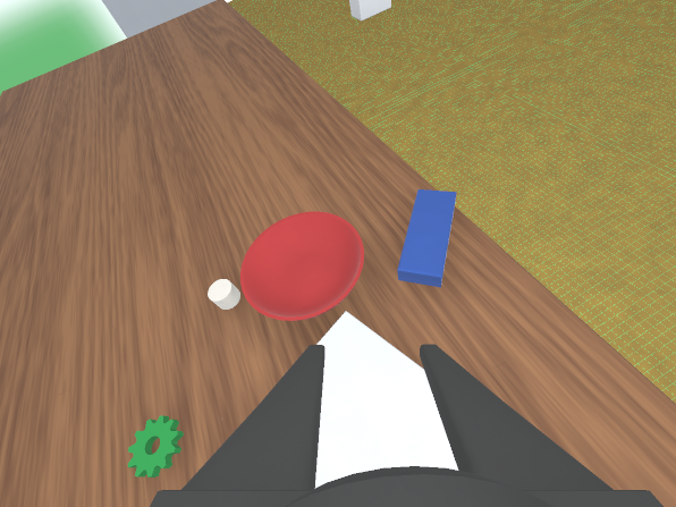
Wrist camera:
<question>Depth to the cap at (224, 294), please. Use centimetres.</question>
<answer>28.9 centimeters.</answer>
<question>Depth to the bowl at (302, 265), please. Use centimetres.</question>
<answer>30.7 centimeters.</answer>
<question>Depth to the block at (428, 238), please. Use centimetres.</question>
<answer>27.5 centimeters.</answer>
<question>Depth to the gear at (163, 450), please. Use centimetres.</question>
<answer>23.4 centimeters.</answer>
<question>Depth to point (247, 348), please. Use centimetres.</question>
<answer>27.4 centimeters.</answer>
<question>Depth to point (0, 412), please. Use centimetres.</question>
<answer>29.1 centimeters.</answer>
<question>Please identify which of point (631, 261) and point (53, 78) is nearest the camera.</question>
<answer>Point (53, 78).</answer>
